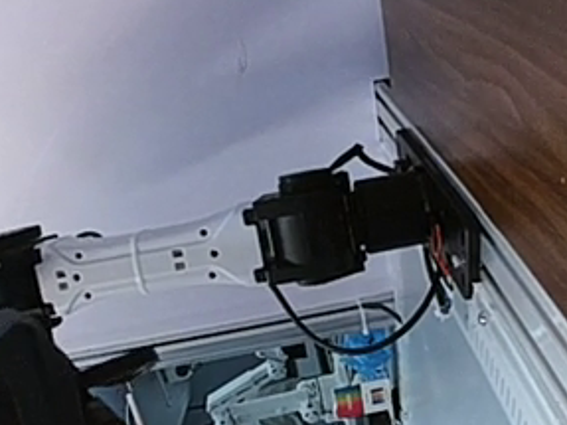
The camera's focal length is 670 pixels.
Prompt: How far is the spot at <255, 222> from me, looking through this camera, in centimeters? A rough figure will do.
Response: around 51 cm

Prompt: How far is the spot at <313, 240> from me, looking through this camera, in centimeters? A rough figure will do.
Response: around 51 cm

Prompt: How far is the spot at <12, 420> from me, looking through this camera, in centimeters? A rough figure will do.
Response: around 15 cm

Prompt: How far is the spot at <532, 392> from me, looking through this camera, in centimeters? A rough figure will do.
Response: around 38 cm

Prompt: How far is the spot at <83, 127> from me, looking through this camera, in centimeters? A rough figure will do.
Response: around 70 cm

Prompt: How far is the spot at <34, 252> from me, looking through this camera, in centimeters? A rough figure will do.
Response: around 53 cm

